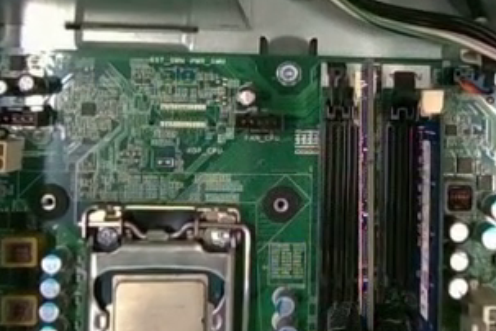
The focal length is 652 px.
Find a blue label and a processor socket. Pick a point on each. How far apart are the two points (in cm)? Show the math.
Blue label: at (427, 215), depth ≈ 20.2 cm
Processor socket: at (159, 323), depth ≈ 20.5 cm
Offset in the image plane ≈ 9.2 cm
Depth offset = 20.5 - 20.2 = 0.3 cm
Straight-line distance = √(offset in the image plane² + depth offset²) = √(9.2² + 0.3²) = 9.2 cm
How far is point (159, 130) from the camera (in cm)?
21.4
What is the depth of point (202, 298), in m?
0.207
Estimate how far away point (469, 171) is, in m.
0.218
